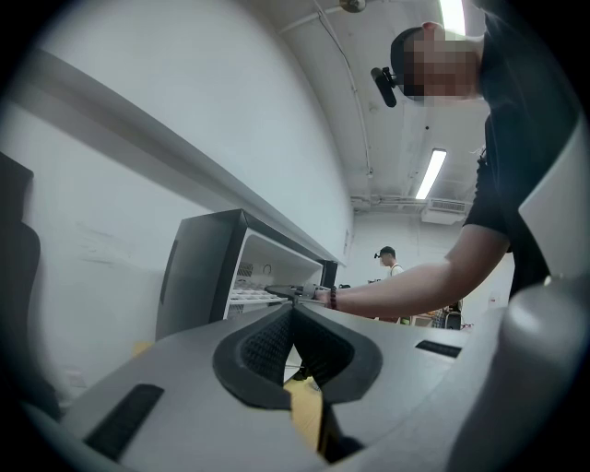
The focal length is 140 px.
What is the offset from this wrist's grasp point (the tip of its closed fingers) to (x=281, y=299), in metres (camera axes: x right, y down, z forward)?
(-0.039, 0.116, 0.241)

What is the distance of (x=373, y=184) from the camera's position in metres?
2.71

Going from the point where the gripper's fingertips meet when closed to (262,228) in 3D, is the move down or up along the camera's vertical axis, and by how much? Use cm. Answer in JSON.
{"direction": "up", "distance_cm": 6.7}

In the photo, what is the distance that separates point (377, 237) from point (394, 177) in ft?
5.08

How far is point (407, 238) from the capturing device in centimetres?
289.1

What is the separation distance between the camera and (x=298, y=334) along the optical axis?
0.10 m

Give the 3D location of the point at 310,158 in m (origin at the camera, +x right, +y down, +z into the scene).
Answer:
(0.167, -0.763, 1.256)

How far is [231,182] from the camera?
0.65m

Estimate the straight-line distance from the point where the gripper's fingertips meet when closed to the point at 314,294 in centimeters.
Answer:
22.4

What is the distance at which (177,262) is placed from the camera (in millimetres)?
289

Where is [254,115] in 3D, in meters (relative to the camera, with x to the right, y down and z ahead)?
(-0.221, -0.694, 0.641)

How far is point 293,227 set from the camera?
1.18 metres

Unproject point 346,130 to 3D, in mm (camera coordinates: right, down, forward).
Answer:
(772, -1538, 1672)

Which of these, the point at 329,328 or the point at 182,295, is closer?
the point at 329,328

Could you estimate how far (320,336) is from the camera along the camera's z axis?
73 millimetres

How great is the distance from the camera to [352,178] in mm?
2570

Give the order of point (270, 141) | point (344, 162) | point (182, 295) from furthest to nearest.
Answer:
point (344, 162)
point (270, 141)
point (182, 295)

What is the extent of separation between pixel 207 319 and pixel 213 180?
27.59 inches

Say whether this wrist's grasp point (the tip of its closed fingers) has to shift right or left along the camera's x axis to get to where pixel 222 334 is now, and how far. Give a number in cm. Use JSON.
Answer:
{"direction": "left", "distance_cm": 4.6}

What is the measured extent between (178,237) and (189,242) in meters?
0.13

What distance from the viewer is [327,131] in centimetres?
164.3

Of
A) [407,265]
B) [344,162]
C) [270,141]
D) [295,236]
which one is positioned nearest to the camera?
[270,141]

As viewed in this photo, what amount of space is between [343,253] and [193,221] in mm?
2867

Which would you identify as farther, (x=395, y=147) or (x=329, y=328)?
(x=395, y=147)

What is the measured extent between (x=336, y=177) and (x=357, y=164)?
1.933ft

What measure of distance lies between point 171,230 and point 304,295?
2.005 ft

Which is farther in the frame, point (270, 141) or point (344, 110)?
point (344, 110)
